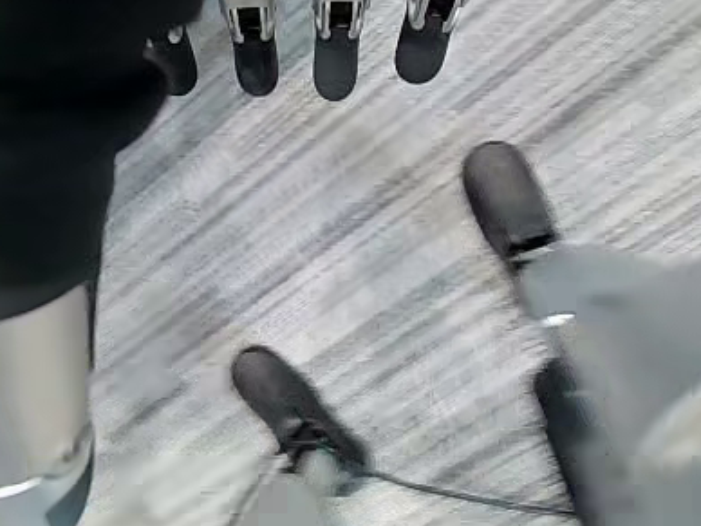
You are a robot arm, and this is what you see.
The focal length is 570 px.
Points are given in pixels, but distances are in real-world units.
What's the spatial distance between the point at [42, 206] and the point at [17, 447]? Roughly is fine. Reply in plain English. approx 5 cm
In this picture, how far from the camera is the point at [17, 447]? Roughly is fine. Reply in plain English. The camera is 9 cm from the point at [17, 447].
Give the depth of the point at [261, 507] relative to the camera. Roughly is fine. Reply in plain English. 43 cm from the camera.
